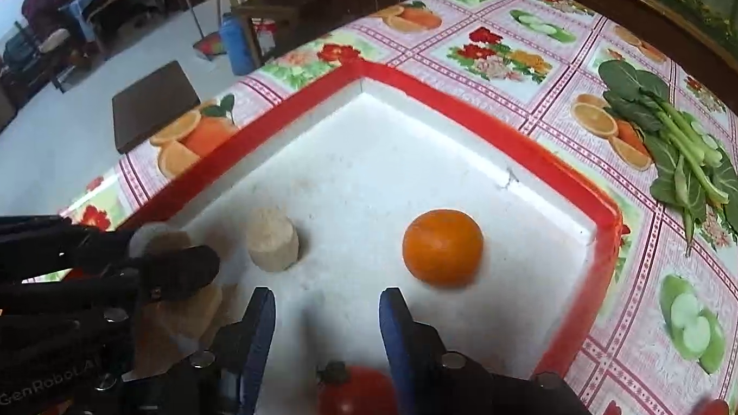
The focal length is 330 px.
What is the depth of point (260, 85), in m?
0.254
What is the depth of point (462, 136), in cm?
19.0
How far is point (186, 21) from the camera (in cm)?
253.3
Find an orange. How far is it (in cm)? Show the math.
Position in the image: (441, 249)
Edges: (437, 286), (447, 209)
Span in pixels = √((447 − 437)² + (286 − 209)²) = 78 px
Real span ≈ 3.4 cm
Depth = focal length × real span / span in pixels = 330 × 3.4 / 78 = 14.4 cm
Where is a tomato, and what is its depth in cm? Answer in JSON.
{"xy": [357, 406], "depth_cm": 10.5}
